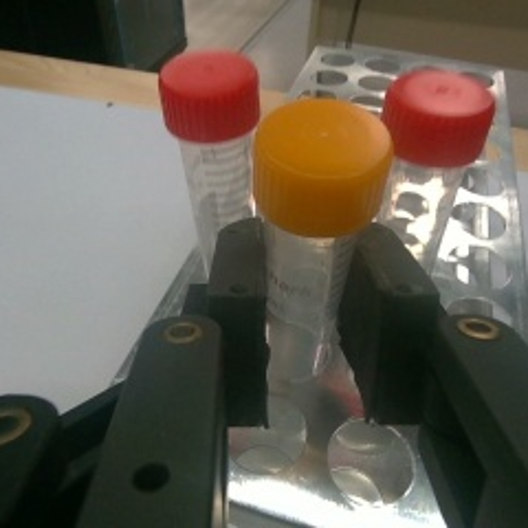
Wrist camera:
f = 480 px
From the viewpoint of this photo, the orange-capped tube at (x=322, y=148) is 6.1 cm away.
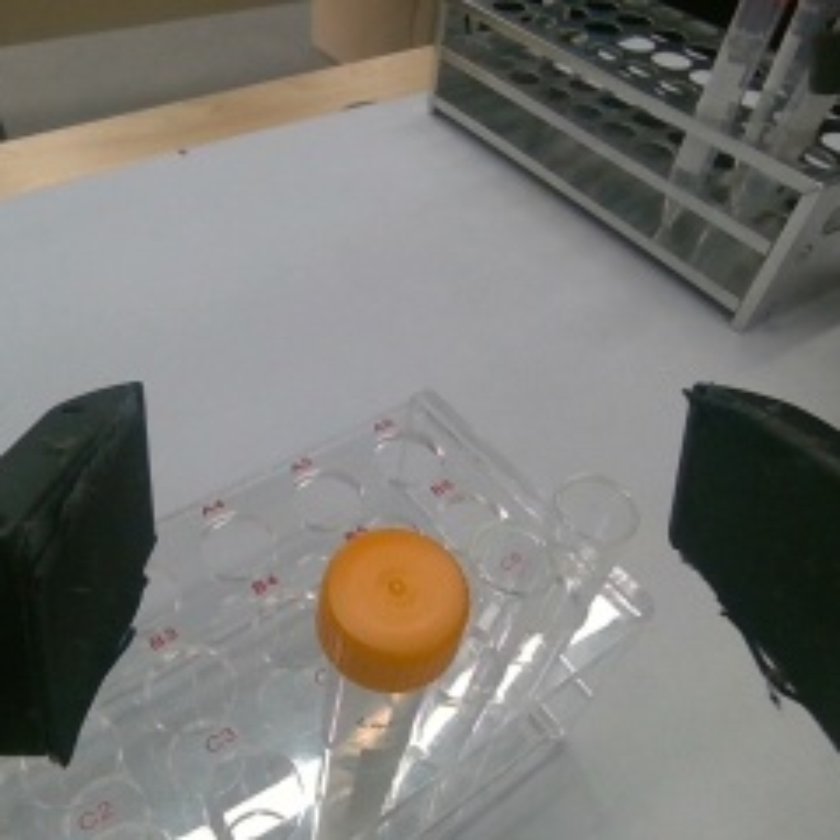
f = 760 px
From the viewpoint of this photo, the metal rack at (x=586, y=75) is 36.4 cm away.
